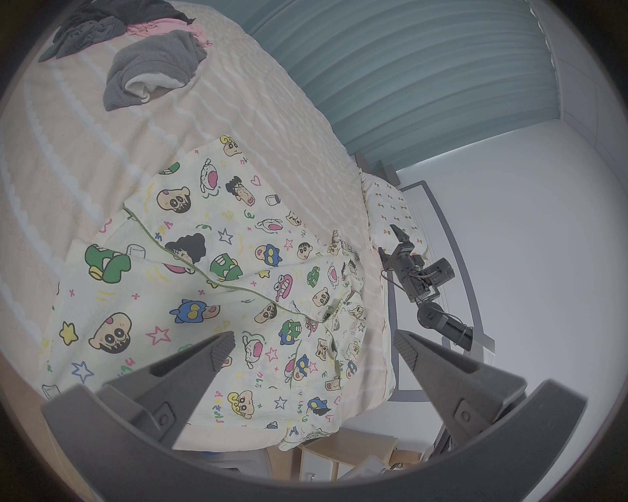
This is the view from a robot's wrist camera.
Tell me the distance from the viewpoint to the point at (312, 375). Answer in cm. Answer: The depth is 29.3 cm.
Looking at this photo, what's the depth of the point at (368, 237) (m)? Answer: I'd say 0.827 m.
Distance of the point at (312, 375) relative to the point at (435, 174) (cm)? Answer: 158.6 cm
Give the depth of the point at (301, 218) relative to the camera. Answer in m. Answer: The point at (301, 218) sits about 0.410 m away.
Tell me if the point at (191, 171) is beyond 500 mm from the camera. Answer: No.
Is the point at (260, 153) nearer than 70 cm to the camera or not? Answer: Yes.
